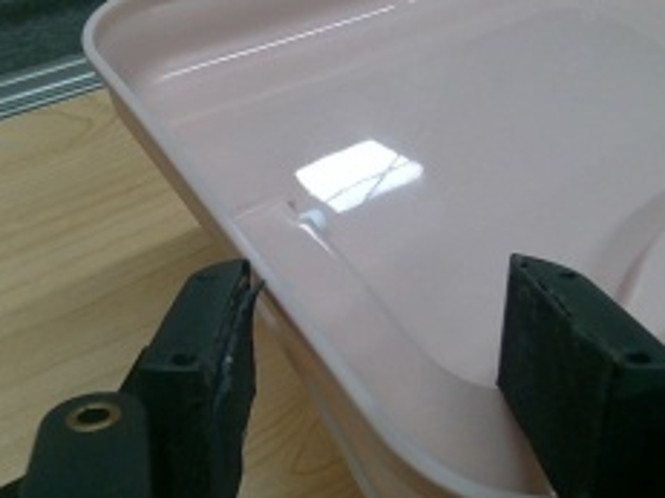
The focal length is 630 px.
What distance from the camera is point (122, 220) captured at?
24.2cm

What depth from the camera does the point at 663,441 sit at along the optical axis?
6.8 cm

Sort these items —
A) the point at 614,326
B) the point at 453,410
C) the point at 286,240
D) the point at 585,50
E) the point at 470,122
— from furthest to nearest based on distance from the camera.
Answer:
the point at 585,50
the point at 470,122
the point at 286,240
the point at 453,410
the point at 614,326

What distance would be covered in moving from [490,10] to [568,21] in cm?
2.6

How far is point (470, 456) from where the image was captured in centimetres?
9.2

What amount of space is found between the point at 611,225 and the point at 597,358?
0.083 m

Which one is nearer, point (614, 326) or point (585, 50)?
point (614, 326)

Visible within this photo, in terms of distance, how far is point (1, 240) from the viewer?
230 millimetres

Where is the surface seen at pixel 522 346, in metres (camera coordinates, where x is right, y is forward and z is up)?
(0.027, 0.089, -0.014)

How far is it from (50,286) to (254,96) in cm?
10.8

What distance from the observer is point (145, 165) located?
0.258 m

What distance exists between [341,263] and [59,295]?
139 mm

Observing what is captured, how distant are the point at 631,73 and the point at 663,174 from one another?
0.048 metres

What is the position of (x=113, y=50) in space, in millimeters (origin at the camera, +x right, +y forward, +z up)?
(-57, 162, 51)

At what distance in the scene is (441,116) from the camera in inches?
6.92

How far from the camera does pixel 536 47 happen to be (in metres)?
0.200

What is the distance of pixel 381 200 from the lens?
151 millimetres

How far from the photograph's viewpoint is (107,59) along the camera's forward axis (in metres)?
0.159

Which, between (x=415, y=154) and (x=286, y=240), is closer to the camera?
(x=286, y=240)

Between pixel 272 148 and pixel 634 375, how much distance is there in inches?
4.57

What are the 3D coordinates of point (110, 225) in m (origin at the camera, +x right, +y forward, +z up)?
(-0.086, 0.239, 0.009)

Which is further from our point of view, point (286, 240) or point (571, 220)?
point (571, 220)

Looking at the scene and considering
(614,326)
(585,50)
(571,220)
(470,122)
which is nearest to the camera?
(614,326)
